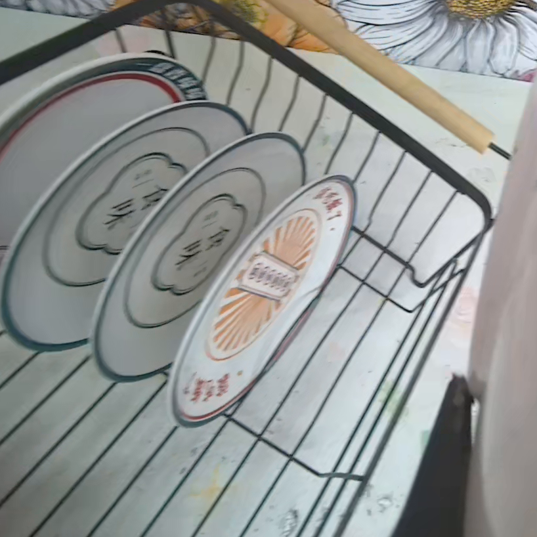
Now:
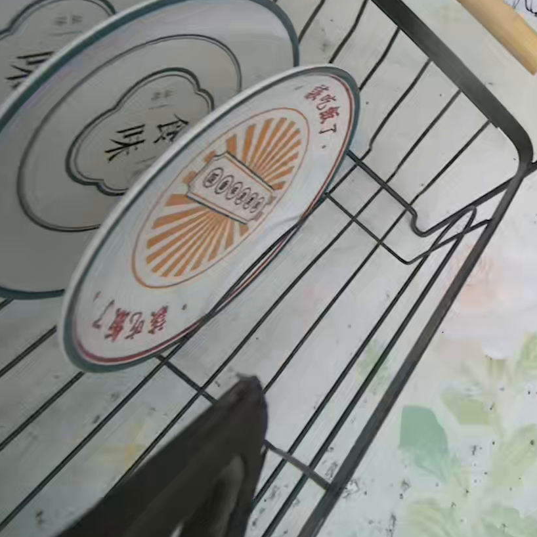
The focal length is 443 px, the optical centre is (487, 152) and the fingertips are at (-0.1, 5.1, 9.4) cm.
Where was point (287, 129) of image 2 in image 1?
[304, 223]
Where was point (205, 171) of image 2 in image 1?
[249, 267]
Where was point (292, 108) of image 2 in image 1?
[307, 208]
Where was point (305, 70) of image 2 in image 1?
[316, 182]
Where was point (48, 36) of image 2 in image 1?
[130, 188]
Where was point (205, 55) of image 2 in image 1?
[240, 180]
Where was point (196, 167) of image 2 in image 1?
[245, 266]
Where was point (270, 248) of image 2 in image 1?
[299, 316]
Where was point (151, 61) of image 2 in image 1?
[205, 195]
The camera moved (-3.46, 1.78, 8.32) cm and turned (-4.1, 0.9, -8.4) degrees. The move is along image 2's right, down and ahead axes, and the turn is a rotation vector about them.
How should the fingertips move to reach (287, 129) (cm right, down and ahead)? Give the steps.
Same point in image 1: (304, 223)
Lens distortion: small, but non-square pixels can throw off triangulation
Estimated depth ≈ 25.7 cm
Right of the camera = (x - centre x) * depth / focal length = (287 - 487) * 25.7 / 443 = -11.6 cm
Down from the camera = (y - centre y) * depth / focal length = (129 - 152) * 25.7 / 443 = -1.3 cm
Offset = (right, down, depth) - fingertips = (-11.6, -1.3, 25.7) - (-0.1, 5.1, 9.4) = (-11.5, -6.4, 16.3) cm
Between the fingers? no
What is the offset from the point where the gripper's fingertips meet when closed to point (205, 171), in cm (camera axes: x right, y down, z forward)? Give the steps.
Same point in image 1: (249, 267)
Lens distortion: small, but non-square pixels can throw off triangulation
Estimated depth ≈ 20.9 cm
Right of the camera = (x - centre x) * depth / focal length = (205 - 487) * 20.9 / 443 = -13.3 cm
Down from the camera = (y - centre y) * depth / focal length = (171 - 152) * 20.9 / 443 = 0.9 cm
Offset = (right, down, depth) - fingertips = (-13.3, 0.9, 20.9) - (-0.1, 5.1, 9.4) = (-13.2, -4.2, 11.5) cm
Between the fingers? no
